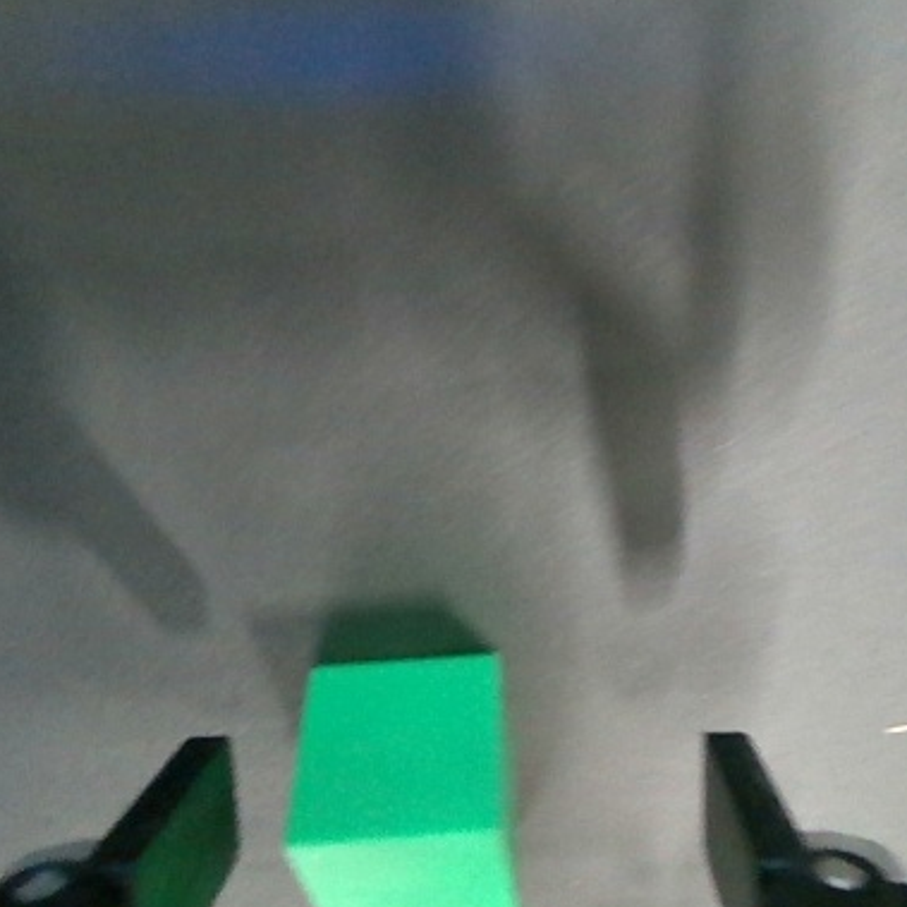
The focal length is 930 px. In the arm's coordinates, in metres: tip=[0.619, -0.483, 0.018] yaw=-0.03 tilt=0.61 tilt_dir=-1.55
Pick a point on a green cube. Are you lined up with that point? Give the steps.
Green cube: pixel (403, 786)
Spot straight below the gripper: (470, 806)
Gap right in the image ≈ -0.009 m
Gap up in the image ≈ 0.020 m
Image right, in the arm's axes = (cos(yaw), sin(yaw)) = (cos(-0.03), sin(-0.03)) = (1.000, -0.030)
Image up, in the arm's axes = (-sin(yaw), cos(yaw)) = (0.030, 1.000)
Move = gap right × image right + gap up × image up = -0.009 × (1.000, -0.030) + 0.020 × (0.030, 1.000) = (-0.008, 0.020) m
New position = tip + move = (0.619, -0.483) + (-0.008, 0.020) = (0.611, -0.463) m
Distance to move = √((-0.008)² + 0.020²) = 0.022 m
Lined up (within 0.02 m)? 0.022 ≥ 0.02, so no
